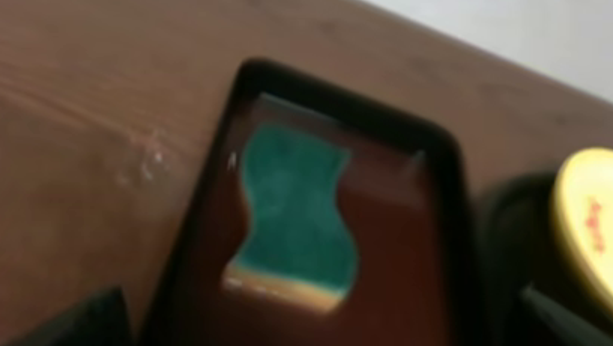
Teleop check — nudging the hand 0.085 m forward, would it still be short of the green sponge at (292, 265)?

Yes

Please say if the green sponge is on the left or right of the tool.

left

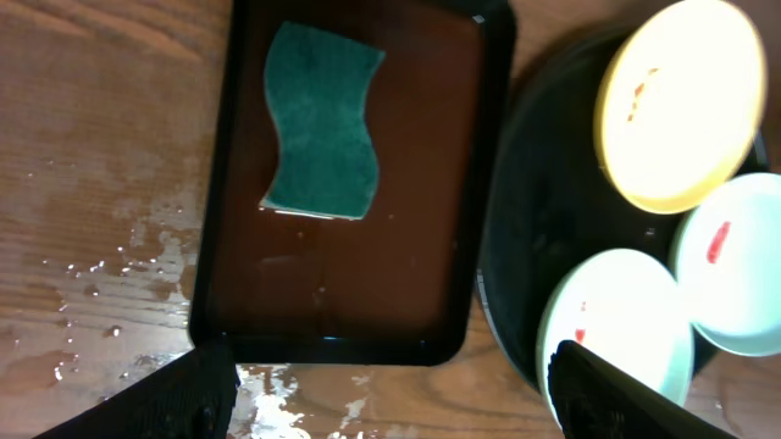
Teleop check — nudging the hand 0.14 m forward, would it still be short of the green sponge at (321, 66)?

Yes

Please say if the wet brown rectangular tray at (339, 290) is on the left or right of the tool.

left

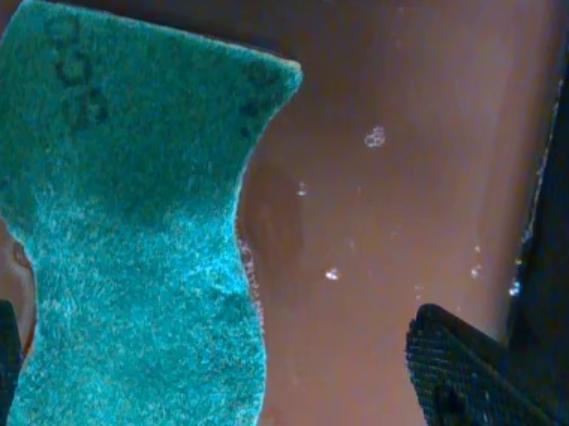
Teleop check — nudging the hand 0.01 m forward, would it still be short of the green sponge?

Yes

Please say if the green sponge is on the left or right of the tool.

left

